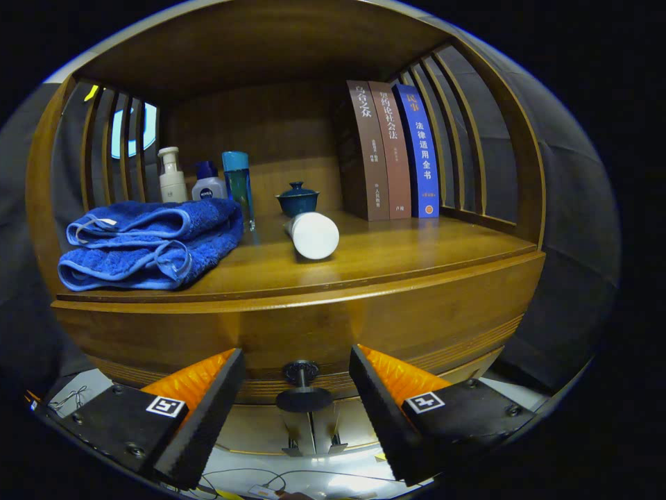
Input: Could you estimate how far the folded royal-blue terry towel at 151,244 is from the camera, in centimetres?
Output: Approximately 13.0 centimetres
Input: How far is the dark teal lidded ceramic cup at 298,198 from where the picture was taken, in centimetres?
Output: Approximately 34.2 centimetres
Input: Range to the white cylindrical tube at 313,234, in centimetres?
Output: Approximately 17.0 centimetres
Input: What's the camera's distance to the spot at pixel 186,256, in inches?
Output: Approximately 5.0 inches
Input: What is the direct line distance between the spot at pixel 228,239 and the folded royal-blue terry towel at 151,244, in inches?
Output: Approximately 3.6 inches
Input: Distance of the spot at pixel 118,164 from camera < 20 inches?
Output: Yes
